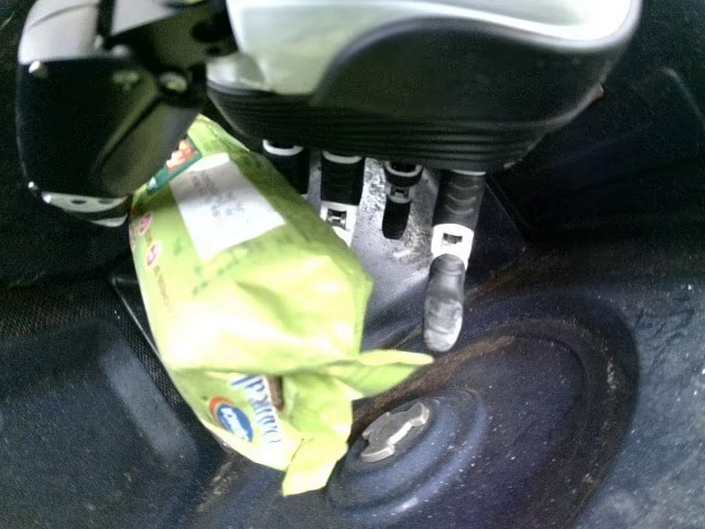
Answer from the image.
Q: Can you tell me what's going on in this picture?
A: A robotic hand with black and white fingers is reaching over a crumpled green bag inside a dark, dirty container.
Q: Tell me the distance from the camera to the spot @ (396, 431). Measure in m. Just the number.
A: 0.179
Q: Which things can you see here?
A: I can see a robotic hand, a green printed bag, and a dark container with a raised round shape and a grey piece in its bottom.
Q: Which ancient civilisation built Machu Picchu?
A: Machu Picchu was built by the Inca in the 15th century.
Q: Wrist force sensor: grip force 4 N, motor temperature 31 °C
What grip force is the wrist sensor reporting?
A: 4 N
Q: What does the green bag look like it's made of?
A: Thin, crinkly plastic
